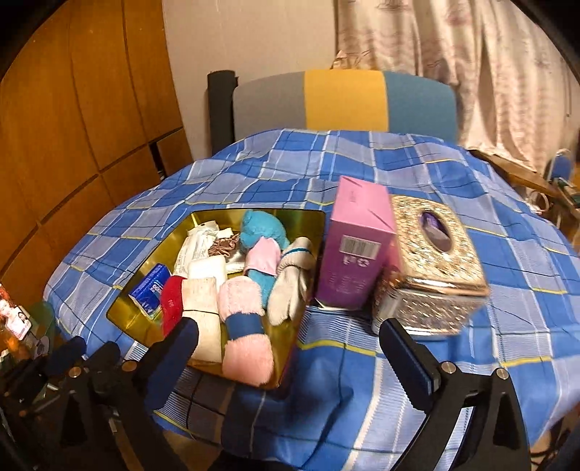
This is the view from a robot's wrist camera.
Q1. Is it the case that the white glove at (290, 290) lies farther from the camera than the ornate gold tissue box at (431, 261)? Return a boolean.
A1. True

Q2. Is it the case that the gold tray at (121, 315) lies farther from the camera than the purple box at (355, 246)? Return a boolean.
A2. True

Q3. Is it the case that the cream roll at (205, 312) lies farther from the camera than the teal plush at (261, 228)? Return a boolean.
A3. False

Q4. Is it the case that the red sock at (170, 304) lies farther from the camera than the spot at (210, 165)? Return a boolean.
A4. False

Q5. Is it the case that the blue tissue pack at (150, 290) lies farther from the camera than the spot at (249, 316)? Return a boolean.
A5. True

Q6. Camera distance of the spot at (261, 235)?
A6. 30.9 cm.

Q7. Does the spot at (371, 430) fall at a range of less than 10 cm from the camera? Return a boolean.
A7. False

